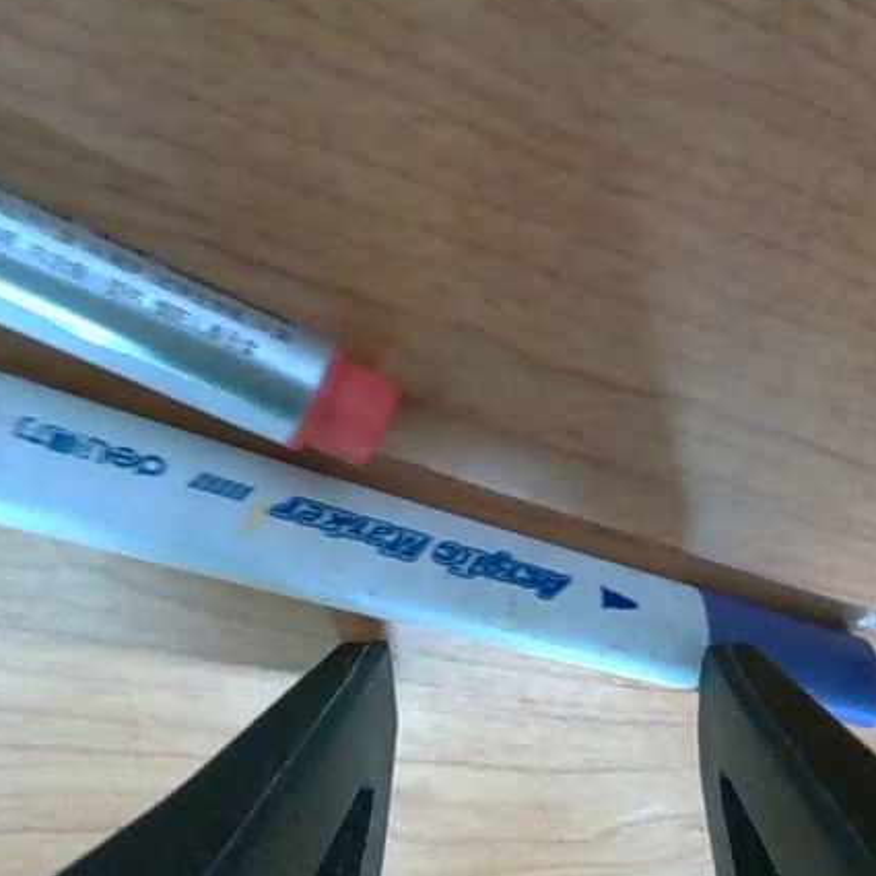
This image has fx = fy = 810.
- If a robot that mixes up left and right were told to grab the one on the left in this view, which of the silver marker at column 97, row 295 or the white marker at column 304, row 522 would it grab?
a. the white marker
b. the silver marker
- a
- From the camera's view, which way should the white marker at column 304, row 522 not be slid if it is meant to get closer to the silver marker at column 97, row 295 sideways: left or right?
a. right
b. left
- a
